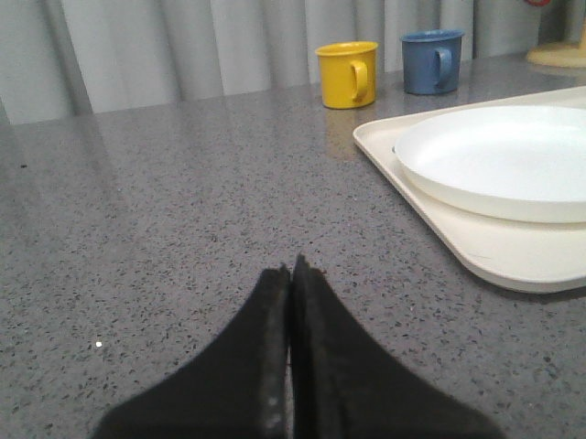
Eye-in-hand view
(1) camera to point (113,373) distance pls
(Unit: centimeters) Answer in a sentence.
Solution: The range from the camera to point (113,373) is 20.3 cm.
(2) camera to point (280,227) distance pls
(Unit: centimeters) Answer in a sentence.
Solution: The range from the camera to point (280,227) is 30.4 cm.
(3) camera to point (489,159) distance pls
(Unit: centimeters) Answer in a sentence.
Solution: The range from the camera to point (489,159) is 35.9 cm.
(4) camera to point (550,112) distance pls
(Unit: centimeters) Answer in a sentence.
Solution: The range from the camera to point (550,112) is 39.2 cm.
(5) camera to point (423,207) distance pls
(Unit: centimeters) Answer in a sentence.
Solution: The range from the camera to point (423,207) is 28.0 cm.
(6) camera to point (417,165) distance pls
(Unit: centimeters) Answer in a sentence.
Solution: The range from the camera to point (417,165) is 36.3 cm.
